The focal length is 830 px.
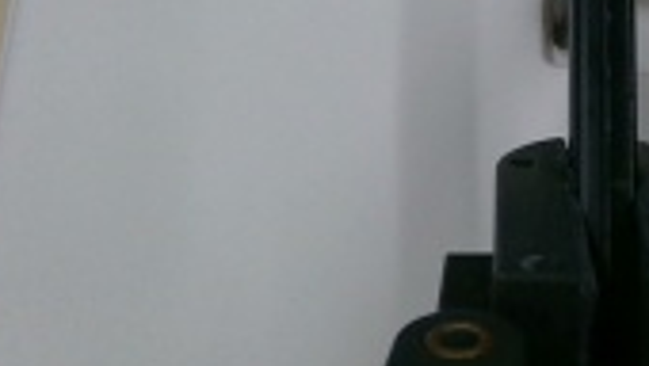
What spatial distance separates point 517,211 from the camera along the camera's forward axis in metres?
0.09

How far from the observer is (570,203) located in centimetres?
8.8

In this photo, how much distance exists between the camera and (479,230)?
12.7 centimetres

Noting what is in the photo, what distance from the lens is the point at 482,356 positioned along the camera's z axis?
68 millimetres

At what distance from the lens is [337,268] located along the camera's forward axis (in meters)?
0.12

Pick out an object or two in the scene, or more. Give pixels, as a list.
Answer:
- lid (272, 70)

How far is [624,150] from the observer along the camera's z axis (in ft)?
0.29

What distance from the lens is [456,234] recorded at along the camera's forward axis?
126 millimetres

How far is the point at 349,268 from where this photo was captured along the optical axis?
0.408ft
